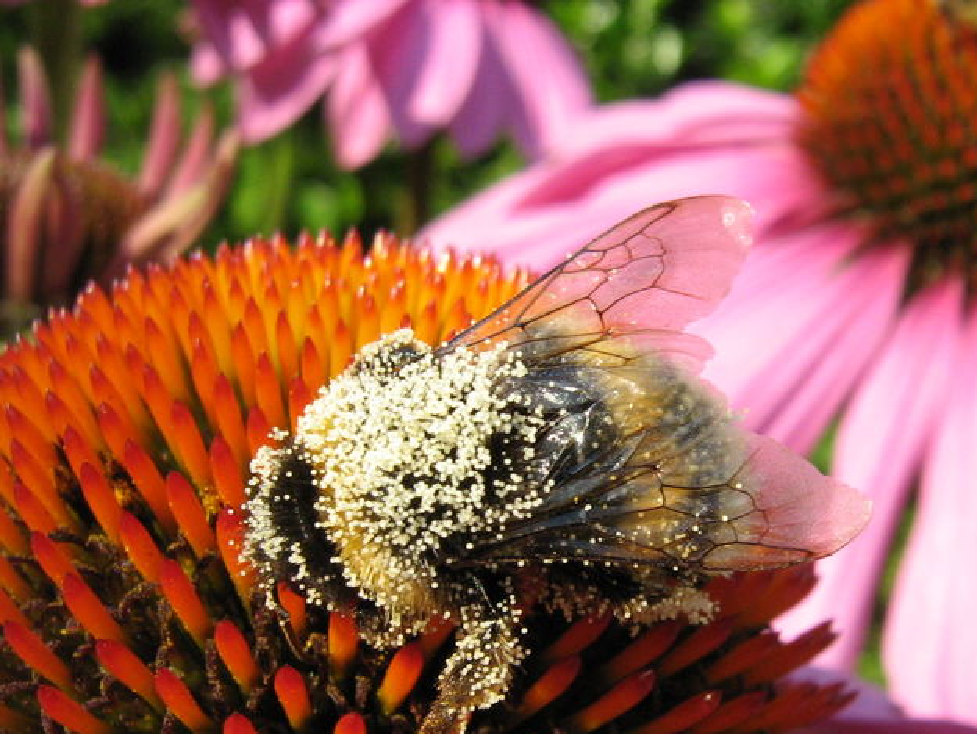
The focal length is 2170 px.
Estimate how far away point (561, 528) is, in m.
0.071
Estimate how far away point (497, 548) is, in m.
0.071
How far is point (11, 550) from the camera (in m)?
0.080
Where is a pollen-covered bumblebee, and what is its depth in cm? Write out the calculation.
Location: (543, 464)
Edges: (266, 576), (712, 393)
Span in pixels = √((712 − 266)² + (576 − 393)²) = 482 px
Physical span ≈ 1.6 cm
Depth = focal length × physical span / span in pixels = 2170 × 1.6 / 482 = 7.2 cm
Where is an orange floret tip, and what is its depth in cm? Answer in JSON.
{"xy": [611, 703], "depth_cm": 7.8}
